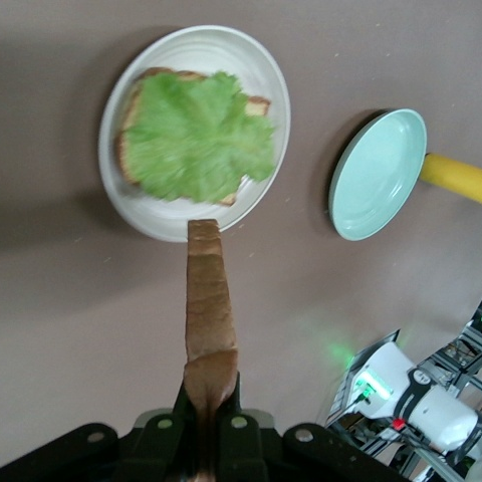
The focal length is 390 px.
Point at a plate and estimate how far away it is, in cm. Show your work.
Location: (206, 49)
Endpoints: (144, 232), (244, 33)
Apparent size = √((244 - 144)² + (232 - 33)²) = 223 px
Actual size ≈ 20.3 cm
Distance from the camera = focal length × actual size / apparent size = 390 × 20.3 / 223 = 35.5 cm
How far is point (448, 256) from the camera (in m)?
0.994
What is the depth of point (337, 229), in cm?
57.2
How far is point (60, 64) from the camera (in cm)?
29.0
